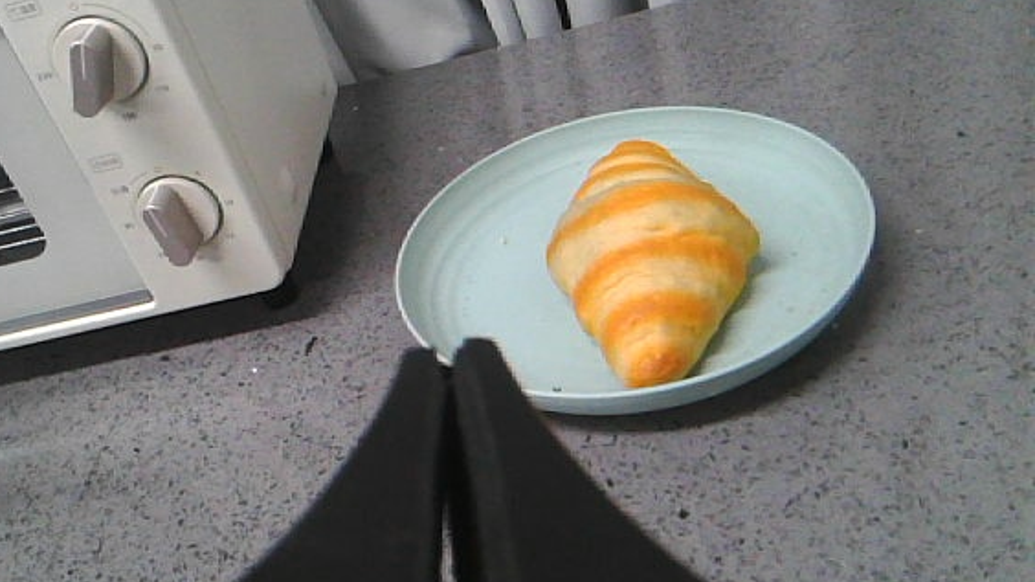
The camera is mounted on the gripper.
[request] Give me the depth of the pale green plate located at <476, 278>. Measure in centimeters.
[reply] 42.1 centimeters from the camera.
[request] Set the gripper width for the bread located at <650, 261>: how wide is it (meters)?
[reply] 0.078 meters or so.
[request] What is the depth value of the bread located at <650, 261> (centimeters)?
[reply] Maybe 33.5 centimeters.
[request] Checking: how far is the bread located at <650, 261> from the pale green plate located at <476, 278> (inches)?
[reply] Around 4.2 inches.
